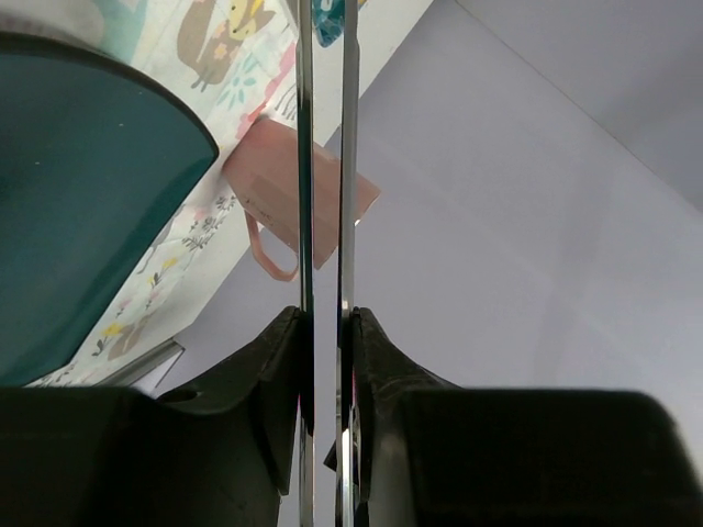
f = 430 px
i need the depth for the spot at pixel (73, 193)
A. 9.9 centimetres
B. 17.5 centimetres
B.

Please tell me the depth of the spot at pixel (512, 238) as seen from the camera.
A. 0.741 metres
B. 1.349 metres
A.

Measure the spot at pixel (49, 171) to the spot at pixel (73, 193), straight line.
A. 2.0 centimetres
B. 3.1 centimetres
A.

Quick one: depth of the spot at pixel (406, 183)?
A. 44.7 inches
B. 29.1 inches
B.

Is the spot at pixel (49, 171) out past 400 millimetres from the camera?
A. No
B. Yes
A.

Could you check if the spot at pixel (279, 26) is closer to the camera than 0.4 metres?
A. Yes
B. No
A.

